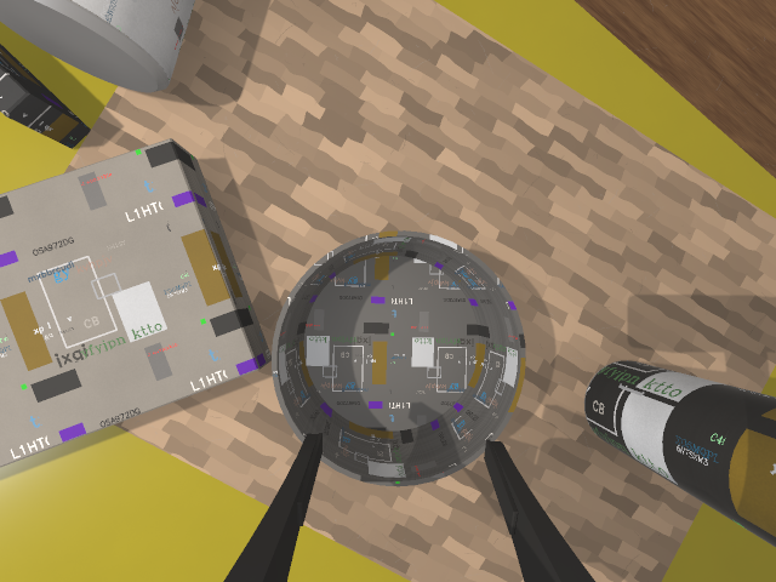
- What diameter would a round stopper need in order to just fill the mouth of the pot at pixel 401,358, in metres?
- 0.111 meters
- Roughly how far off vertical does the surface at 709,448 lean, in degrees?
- 0°
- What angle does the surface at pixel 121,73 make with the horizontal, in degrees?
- 90°
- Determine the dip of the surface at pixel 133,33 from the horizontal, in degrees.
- 66°
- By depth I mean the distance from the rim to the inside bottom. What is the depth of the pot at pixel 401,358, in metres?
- 0.049 meters
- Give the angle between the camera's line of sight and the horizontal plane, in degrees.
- 86°
